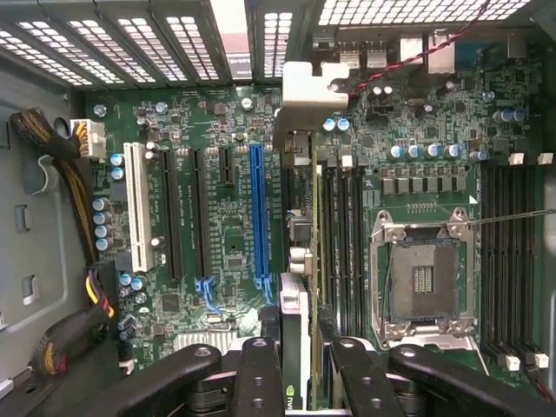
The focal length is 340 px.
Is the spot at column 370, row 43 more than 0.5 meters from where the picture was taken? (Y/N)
N
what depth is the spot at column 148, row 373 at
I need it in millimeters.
About 88 millimeters
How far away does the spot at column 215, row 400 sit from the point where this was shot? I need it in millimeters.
About 93 millimeters
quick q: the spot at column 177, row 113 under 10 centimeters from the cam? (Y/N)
N
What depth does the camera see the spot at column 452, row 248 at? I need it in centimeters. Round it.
About 24 centimeters
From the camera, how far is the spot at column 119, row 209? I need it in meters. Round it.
About 0.24 meters
